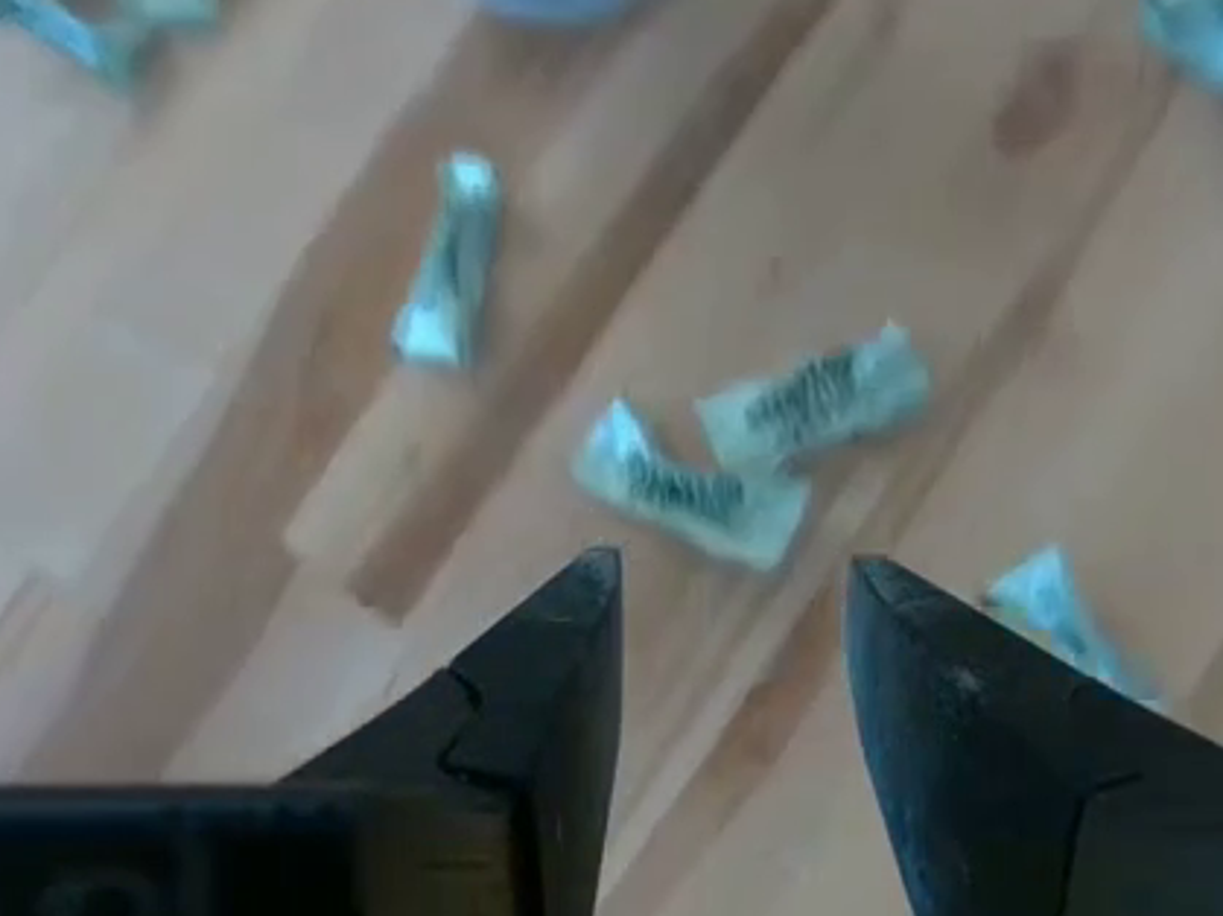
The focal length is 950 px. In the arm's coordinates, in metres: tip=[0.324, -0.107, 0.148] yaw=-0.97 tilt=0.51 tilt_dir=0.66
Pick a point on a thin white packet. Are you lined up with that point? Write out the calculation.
Thin white packet: at (734, 514)
Spot straight below the gripper: (717, 601)
Gap right in the picture ≈ 0.005 m
Gap up in the picture ≈ 0.023 m
Picture right, in the arm's axes = (cos(yaw), sin(yaw)) = (cos(-0.97), sin(-0.97)) = (0.565, -0.825)
Picture up, in the arm's axes = (-sin(yaw), cos(yaw)) = (0.825, 0.565)
Move = gap right × picture right + gap up × picture up = 0.005 × (0.565, -0.825) + 0.023 × (0.825, 0.565) = (0.022, 0.009) m
New position = tip + move = (0.324, -0.107) + (0.022, 0.009) = (0.346, -0.098) m
Length of the move = √(0.022² + 0.009²) = 0.024 m
Lined up (within 0.02 m)? 0.024 ≥ 0.02, so no
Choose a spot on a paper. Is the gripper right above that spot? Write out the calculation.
Paper: at (436, 325)
Spot straight below the gripper: (717, 601)
Gap right in the picture ≈ -0.078 m
Gap up in the picture ≈ 0.076 m
Picture right, in the arm's axes = (cos(yaw), sin(yaw)) = (cos(-0.97), sin(-0.97)) = (0.565, -0.825)
Picture up, in the arm's axes = (-sin(yaw), cos(yaw)) = (0.825, 0.565)
Move = gap right × picture right + gap up × picture up = -0.078 × (0.565, -0.825) + 0.076 × (0.825, 0.565) = (0.019, 0.107) m
New position = tip + move = (0.324, -0.107) + (0.019, 0.107) = (0.343, 0.000) m
Length of the move = √(0.019² + 0.107²) = 0.109 m
Lined up (within 0.02 m)? 0.109 ≥ 0.02, so no
